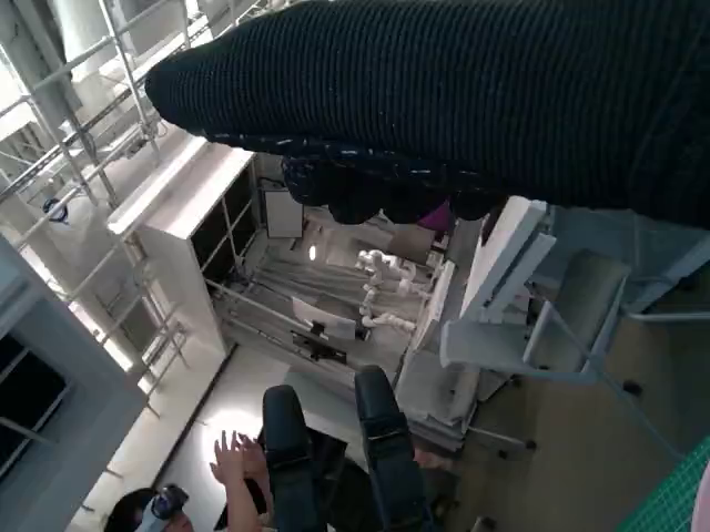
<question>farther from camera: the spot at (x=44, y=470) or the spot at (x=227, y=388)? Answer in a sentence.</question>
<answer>It would be the spot at (x=227, y=388).</answer>
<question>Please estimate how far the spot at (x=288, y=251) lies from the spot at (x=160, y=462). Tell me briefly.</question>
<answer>Approximately 2.37 metres.</answer>
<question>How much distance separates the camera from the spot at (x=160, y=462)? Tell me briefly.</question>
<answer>Roughly 3.85 metres from the viewpoint.</answer>
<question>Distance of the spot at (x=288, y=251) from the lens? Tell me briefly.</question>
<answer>Estimated at 4.96 metres.</answer>
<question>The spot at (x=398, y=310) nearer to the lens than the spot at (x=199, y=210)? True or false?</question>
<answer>false</answer>
